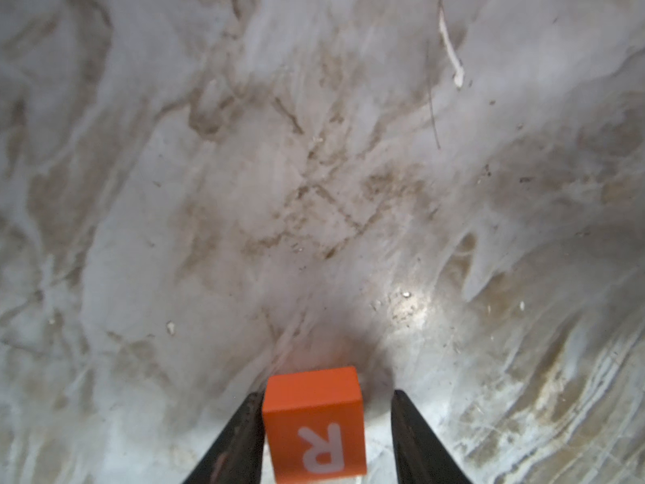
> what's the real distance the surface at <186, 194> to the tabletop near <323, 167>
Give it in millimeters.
It's about 40 mm.
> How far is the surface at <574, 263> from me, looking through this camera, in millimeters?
Approximately 86 mm.
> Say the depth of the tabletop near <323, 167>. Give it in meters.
0.078 m.
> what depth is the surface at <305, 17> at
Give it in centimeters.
7.0 cm or so.
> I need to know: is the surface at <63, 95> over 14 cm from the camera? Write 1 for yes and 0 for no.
0
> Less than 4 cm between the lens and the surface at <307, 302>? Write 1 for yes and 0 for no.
0
